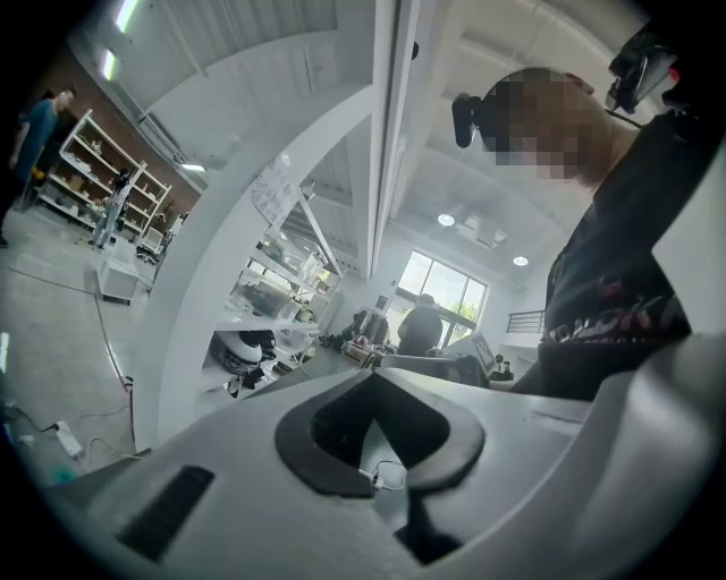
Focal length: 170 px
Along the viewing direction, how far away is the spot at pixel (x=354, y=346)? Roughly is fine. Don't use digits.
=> four hundred sixteen centimetres
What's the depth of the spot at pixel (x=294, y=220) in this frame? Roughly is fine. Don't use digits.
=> one hundred thirty centimetres
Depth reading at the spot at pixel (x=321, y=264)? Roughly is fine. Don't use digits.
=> one hundred sixty-six centimetres
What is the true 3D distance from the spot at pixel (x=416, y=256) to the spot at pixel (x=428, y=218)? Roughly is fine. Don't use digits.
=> one hundred fifty-one centimetres
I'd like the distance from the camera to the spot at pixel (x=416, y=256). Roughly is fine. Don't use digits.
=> six hundred forty-two centimetres
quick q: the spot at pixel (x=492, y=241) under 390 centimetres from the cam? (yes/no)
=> no
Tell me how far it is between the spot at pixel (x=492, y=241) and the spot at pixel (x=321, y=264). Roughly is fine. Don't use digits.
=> five hundred ninety-nine centimetres
